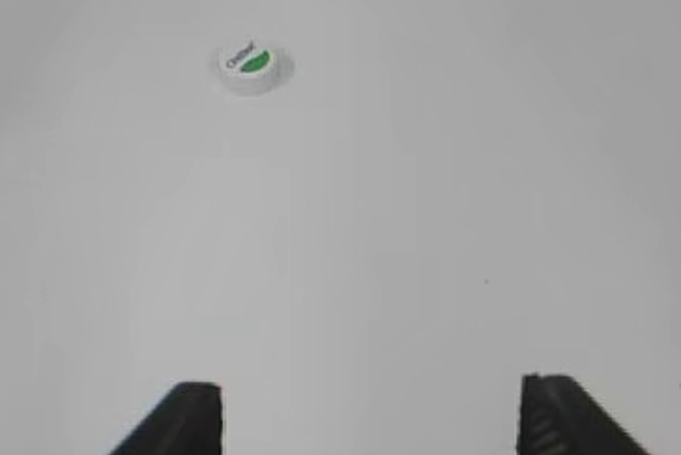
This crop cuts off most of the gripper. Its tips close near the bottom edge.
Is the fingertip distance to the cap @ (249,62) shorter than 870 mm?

yes

